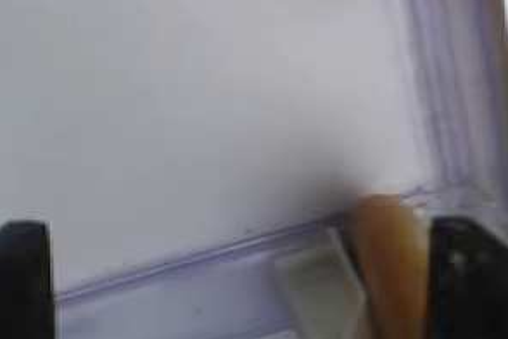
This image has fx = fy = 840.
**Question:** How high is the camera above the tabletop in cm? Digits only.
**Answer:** 22.1

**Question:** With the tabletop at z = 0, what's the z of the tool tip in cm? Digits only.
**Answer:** 11.9

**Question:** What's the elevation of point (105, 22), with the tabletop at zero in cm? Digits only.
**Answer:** 0.0

